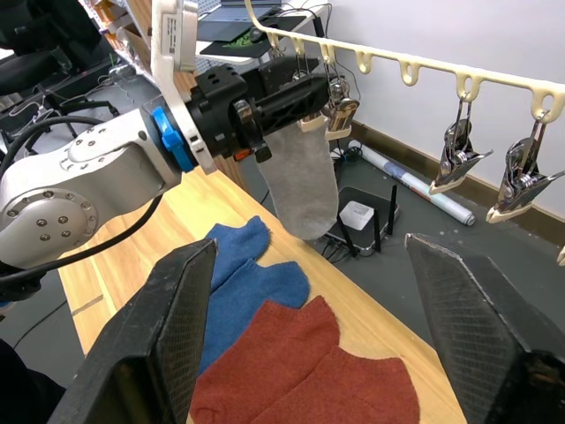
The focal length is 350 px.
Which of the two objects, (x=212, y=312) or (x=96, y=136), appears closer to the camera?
(x=96, y=136)

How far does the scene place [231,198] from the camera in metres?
0.54

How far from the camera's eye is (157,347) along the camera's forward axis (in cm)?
6.0

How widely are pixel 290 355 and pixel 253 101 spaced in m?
0.24

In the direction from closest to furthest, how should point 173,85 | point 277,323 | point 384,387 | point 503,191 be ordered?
1. point 503,191
2. point 173,85
3. point 384,387
4. point 277,323

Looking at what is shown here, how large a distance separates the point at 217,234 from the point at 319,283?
0.17m

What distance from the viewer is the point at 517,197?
0.17 metres

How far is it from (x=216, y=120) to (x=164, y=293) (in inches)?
7.17

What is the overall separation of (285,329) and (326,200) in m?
0.14

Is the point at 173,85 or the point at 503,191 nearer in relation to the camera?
the point at 503,191

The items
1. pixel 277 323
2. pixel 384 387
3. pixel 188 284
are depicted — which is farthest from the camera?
pixel 277 323

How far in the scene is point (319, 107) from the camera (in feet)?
0.83

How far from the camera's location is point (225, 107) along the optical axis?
0.23m

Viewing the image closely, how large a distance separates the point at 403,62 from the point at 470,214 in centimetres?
102.3

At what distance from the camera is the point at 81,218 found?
0.23 meters

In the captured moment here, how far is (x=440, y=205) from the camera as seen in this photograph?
113.4 centimetres

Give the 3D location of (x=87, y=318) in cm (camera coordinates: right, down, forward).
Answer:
(-25.6, 14.7, 45.3)

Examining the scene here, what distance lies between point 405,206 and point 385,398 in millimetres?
962

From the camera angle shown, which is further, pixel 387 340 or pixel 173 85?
pixel 387 340

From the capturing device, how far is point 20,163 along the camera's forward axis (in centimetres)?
23.0

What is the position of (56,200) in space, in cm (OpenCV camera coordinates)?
(-14.0, -0.5, 21.5)

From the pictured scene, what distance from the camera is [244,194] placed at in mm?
535

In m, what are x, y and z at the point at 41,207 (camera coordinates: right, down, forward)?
(-0.149, 0.000, 0.212)
